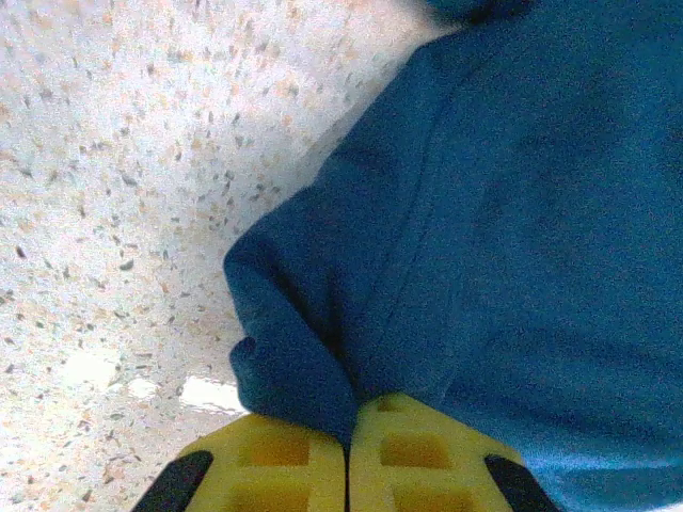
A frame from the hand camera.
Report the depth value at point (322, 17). That's 12.4 cm.
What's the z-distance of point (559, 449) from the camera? Depth: 16.3 cm.
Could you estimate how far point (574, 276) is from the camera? Maybe 15.8 cm.
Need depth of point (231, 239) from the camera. 13.2 cm.
